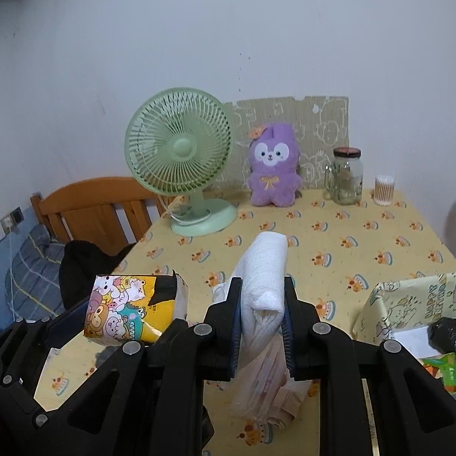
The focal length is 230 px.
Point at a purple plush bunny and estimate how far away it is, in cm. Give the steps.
Location: (273, 182)
Edges: (250, 165), (296, 165)
Size in the image = 296 - 250 = 46 px
True size ≈ 12.0 cm
Distance from the camera = focal length · true size / size in the image = 230 · 12.0 / 46 = 60.0 cm
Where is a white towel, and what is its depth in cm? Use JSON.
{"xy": [261, 268], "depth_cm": 10.7}
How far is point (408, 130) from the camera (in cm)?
55.6
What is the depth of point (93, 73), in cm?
52.9
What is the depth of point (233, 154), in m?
0.665
